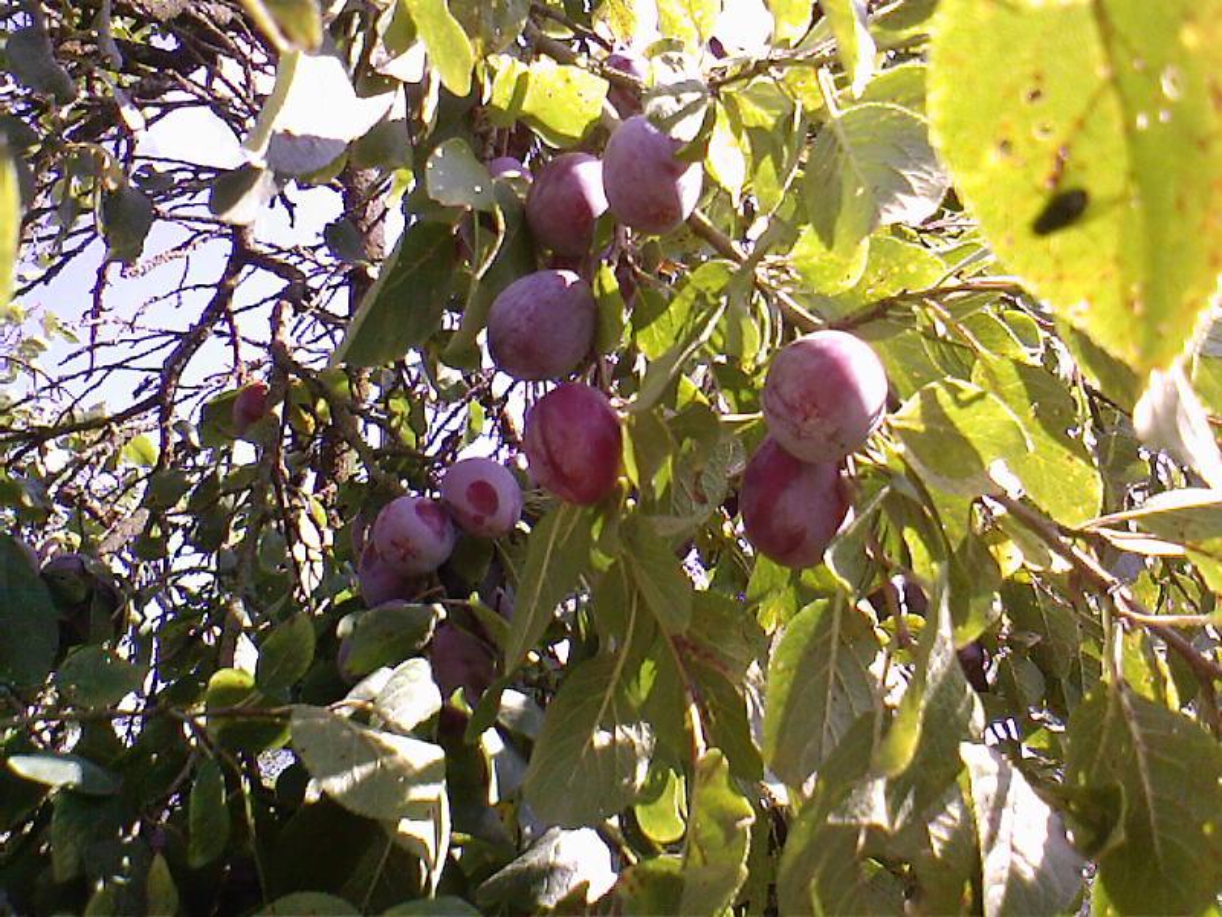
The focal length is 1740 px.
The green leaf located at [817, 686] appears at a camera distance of 57.5 cm.
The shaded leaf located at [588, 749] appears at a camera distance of 59.9 cm.
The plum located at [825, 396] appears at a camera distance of 52.7 cm.
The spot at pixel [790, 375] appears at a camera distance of 53.6 cm.
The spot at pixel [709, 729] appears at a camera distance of 60.2 cm.
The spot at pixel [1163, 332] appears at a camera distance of 35.0 cm.
